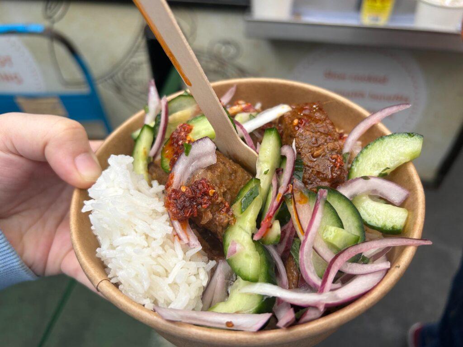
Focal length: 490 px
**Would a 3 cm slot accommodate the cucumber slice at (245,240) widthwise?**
yes

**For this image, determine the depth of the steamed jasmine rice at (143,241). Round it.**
That's 0.22 m.

